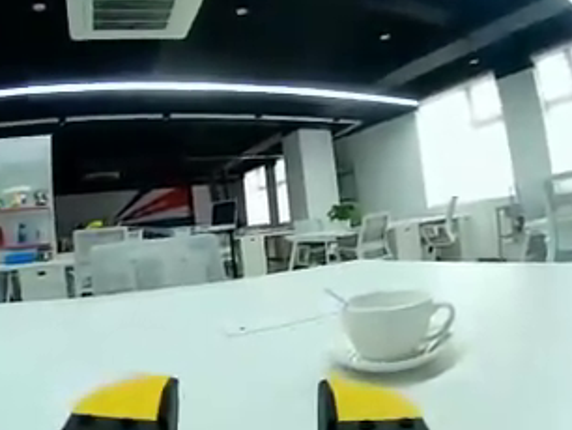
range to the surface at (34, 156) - 11.9 ft
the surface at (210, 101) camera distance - 15.9 ft
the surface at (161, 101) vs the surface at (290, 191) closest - the surface at (161, 101)
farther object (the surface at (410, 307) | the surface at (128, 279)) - the surface at (128, 279)
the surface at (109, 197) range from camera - 15.8 ft
